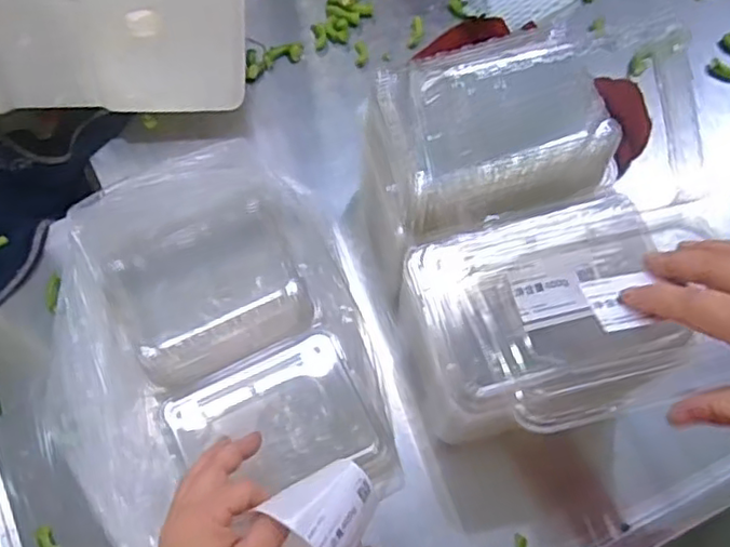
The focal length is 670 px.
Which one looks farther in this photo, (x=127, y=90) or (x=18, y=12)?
(x=127, y=90)

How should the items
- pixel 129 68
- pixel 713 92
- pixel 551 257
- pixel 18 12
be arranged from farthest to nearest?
pixel 713 92, pixel 129 68, pixel 18 12, pixel 551 257

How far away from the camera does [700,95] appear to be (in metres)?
0.707

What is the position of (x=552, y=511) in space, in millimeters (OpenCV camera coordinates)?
(208, 269, 758)

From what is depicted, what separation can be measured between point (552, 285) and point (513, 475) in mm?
379

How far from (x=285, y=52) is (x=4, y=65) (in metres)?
0.277

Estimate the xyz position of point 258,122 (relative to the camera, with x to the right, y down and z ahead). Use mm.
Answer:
(-117, -161, 718)

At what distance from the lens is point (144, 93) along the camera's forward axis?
0.603 metres

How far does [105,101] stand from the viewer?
610mm

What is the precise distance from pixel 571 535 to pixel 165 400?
1.575ft

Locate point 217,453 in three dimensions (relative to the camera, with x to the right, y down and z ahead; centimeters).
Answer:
(-10.6, 12.9, 46.5)

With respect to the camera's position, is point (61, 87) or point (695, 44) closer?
point (61, 87)

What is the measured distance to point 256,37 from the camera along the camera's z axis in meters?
0.733

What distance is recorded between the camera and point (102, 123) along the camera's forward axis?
0.672m

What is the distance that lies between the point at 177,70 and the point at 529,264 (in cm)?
35.0

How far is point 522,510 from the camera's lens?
0.757 meters

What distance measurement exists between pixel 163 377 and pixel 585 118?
393 millimetres

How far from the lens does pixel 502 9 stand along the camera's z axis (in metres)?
0.711

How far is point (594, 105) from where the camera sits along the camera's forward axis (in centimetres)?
48.8

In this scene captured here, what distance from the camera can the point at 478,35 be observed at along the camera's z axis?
70.4 centimetres

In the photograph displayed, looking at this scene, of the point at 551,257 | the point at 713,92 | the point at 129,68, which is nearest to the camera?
the point at 551,257

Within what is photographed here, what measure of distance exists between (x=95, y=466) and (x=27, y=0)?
0.371 metres

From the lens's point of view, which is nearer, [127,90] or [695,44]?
[127,90]
